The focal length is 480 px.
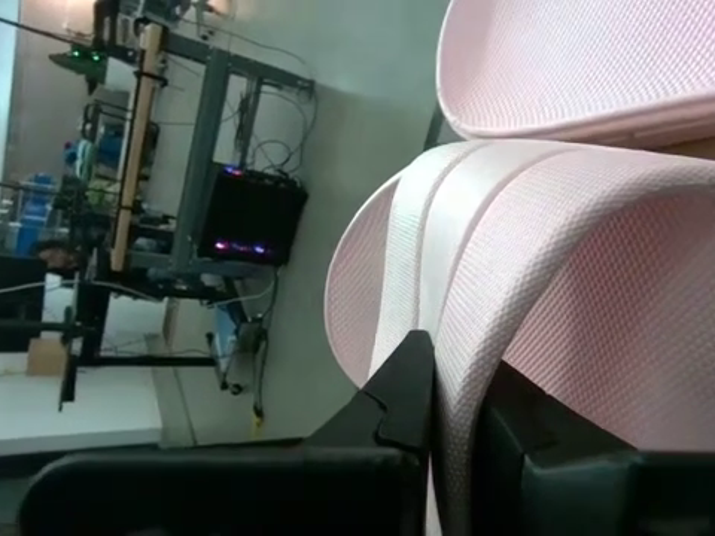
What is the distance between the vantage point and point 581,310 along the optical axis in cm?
13.6

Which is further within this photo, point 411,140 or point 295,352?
point 295,352

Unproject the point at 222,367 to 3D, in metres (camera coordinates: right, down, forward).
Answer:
(-0.861, 0.640, 3.196)

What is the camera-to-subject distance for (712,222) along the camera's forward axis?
116mm

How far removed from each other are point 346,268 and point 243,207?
2517 millimetres

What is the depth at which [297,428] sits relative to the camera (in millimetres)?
2424

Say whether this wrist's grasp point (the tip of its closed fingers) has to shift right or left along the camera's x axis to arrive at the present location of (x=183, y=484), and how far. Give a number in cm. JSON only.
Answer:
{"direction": "left", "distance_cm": 3.3}

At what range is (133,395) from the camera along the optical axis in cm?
485.4

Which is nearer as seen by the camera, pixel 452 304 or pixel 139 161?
pixel 452 304

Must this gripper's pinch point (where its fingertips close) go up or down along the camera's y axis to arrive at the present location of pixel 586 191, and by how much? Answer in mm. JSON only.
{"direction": "up", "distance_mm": 33}

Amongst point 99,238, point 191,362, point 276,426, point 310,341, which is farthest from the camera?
point 191,362

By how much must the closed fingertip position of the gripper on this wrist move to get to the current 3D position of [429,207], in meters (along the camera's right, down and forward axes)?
(-0.002, -0.035, 0.014)

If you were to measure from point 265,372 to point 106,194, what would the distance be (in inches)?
55.43

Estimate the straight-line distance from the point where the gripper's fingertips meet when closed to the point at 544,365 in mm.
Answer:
50

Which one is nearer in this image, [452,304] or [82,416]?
[452,304]

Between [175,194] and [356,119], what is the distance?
1278mm

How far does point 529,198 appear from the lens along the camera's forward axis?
0.088 metres

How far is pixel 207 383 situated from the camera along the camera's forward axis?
12.148 feet

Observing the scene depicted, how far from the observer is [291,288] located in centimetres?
270.7

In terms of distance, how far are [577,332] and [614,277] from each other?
0.063 ft

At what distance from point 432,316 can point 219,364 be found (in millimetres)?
3340

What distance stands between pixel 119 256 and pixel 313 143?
128.5cm

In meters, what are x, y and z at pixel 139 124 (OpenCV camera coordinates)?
(-1.081, -0.717, 2.511)

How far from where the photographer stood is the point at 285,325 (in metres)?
2.710

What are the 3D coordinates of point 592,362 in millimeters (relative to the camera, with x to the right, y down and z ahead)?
(69, 28, 136)

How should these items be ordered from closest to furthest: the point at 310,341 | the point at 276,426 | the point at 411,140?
the point at 411,140
the point at 310,341
the point at 276,426

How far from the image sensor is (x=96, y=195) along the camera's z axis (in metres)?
3.010
